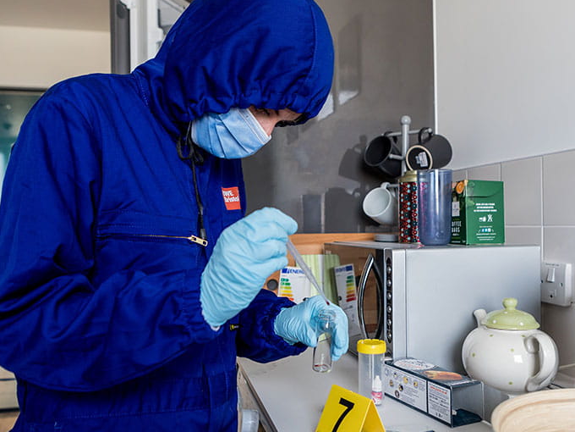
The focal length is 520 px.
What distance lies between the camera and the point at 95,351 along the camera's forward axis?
656 mm

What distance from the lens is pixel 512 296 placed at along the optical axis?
1.27 meters

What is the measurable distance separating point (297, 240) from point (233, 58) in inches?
40.2

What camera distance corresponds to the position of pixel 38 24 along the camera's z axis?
364cm

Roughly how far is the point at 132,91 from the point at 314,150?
1007 mm

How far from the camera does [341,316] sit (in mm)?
931

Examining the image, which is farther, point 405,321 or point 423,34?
point 423,34

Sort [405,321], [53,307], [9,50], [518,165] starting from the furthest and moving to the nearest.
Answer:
[9,50] → [518,165] → [405,321] → [53,307]

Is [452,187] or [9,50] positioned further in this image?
[9,50]

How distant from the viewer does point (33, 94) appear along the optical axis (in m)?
3.70

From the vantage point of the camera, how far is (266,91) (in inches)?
31.6

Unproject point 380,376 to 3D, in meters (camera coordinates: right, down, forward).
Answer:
(0.20, 0.34, 1.09)

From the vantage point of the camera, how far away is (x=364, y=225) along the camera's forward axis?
183 centimetres

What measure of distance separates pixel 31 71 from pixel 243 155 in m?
3.36

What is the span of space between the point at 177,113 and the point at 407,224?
82 centimetres

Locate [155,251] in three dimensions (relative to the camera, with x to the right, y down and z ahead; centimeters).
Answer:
(-21, 6, 81)

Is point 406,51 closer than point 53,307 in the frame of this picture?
No

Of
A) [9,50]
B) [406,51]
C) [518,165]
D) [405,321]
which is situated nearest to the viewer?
[405,321]

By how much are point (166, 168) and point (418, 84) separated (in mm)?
1305

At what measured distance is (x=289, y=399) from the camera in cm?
111

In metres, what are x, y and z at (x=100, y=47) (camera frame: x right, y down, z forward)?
(-1.36, -1.22, 3.79)

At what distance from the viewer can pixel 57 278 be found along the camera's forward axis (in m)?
0.68

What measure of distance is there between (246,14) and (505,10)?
1.05m
